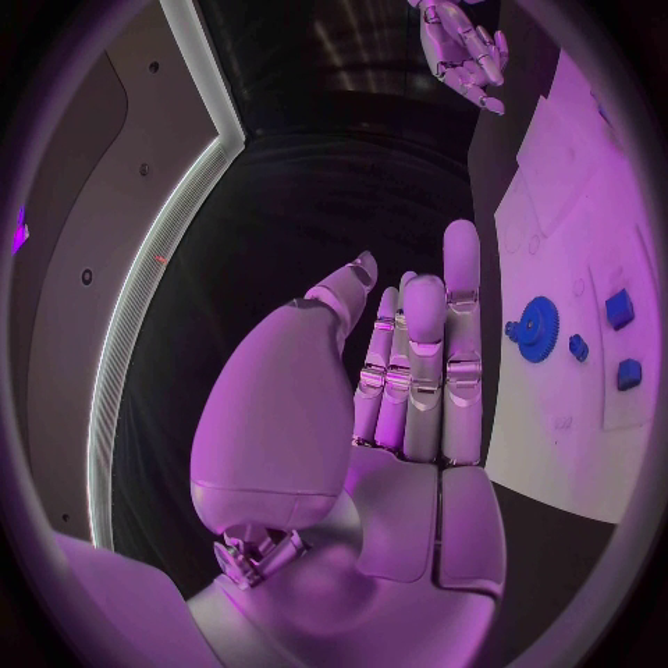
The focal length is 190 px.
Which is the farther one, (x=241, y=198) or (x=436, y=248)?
(x=241, y=198)

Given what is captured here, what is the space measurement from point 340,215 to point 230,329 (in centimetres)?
63.4

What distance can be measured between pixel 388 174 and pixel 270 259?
72.1 centimetres

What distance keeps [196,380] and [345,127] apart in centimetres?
161.7

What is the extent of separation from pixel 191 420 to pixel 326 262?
2.616 feet

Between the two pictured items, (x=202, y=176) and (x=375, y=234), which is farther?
(x=202, y=176)

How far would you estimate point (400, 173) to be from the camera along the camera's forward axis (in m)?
0.856

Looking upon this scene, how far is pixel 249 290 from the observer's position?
2.471ft

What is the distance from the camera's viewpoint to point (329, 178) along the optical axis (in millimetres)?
900

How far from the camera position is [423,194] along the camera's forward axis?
79.4cm

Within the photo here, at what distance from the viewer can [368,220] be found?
0.777 meters

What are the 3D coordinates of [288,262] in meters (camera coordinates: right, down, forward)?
(-0.204, -0.246, 0.762)

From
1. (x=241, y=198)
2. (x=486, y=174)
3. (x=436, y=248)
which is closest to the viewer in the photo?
(x=486, y=174)

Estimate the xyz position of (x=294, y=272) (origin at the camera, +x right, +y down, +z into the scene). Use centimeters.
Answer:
(-17.4, -20.5, 74.4)

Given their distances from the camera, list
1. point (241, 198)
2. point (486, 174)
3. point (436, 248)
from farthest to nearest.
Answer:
point (241, 198)
point (436, 248)
point (486, 174)

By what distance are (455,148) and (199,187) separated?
74.10 inches

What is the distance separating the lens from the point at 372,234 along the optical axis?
751 mm

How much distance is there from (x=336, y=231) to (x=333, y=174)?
37.7 centimetres

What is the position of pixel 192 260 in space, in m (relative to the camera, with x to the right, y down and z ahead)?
(-0.859, -0.352, 0.895)

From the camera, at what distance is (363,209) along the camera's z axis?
80.0 centimetres

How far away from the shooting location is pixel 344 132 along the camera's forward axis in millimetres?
1058

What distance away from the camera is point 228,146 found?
44.92 inches

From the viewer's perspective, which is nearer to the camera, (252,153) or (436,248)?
(436,248)
